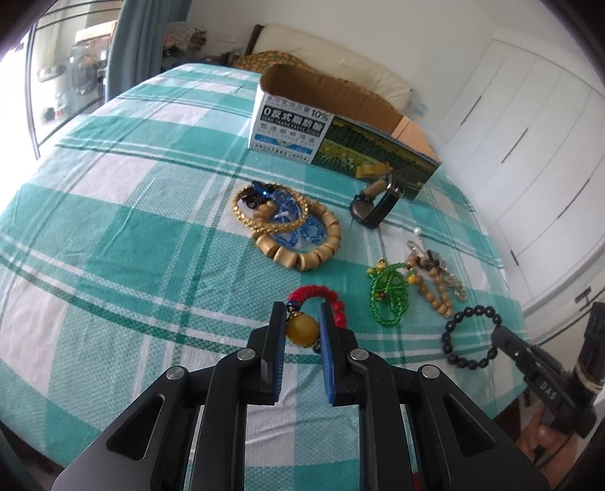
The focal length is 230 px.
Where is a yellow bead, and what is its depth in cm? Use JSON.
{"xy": [301, 326], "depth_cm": 12.0}
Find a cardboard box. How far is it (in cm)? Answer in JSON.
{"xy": [297, 103], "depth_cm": 22.8}
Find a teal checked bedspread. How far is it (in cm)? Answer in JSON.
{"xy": [131, 271], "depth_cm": 13.6}
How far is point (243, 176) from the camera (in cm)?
24.0
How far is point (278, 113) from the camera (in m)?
0.24
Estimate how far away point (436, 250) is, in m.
0.30
